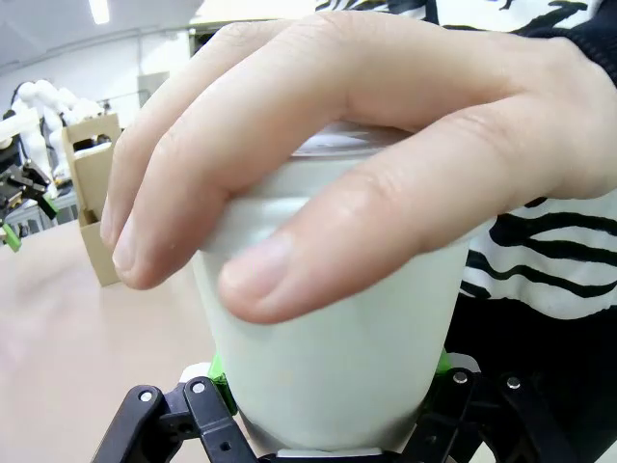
Operator: For this image, determine the depth of the surface at (485, 80).
Robot: About 6.2 cm.
Operator: Work out which of the surface at (31, 284) and the surface at (359, 345) is closer to the camera.
Robot: The surface at (359, 345) is in front.
Operator: Report the depth value at the surface at (136, 20).
Robot: 419.6 cm from the camera.
Operator: Compute the depth of the surface at (512, 395) in camera coordinates.
Robot: I'd estimate 8.0 cm.
